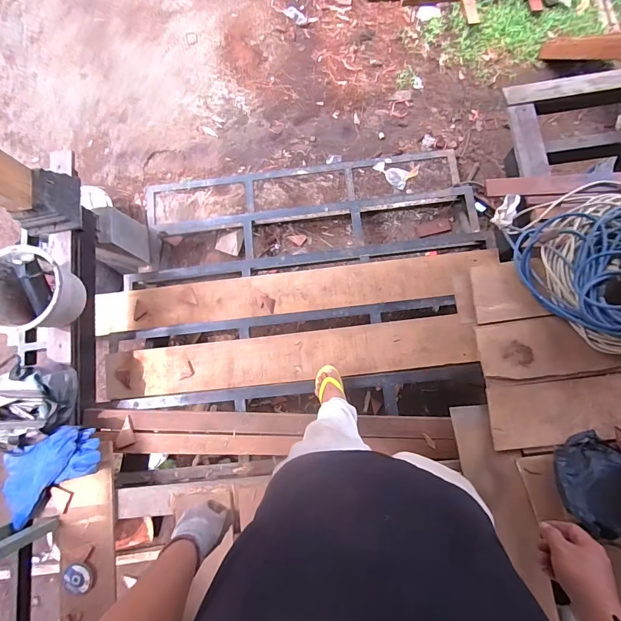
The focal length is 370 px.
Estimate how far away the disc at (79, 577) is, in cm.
113.9
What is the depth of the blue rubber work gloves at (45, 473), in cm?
119.1
